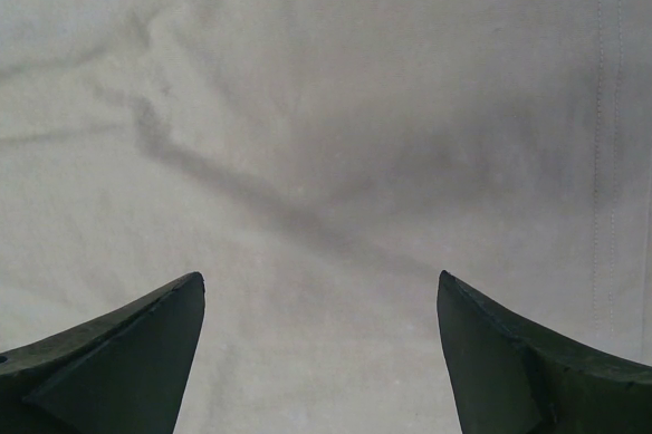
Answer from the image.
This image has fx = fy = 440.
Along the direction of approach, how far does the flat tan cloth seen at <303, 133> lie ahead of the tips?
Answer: 6.9 cm.
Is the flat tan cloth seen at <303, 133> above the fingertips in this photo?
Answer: Yes.
